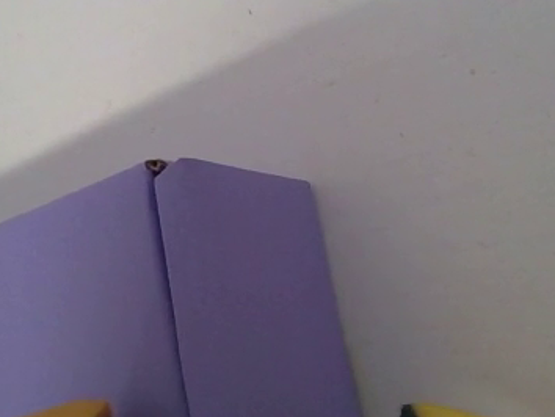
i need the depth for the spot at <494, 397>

Its depth is about 10.5 cm.

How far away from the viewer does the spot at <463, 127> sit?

Roughly 11.0 cm.

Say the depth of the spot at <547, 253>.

Around 10.2 cm.

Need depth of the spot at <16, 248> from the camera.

11.0 cm or so.

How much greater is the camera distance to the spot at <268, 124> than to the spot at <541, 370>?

About 3.1 cm.

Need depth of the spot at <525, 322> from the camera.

Looks like 10.3 cm.

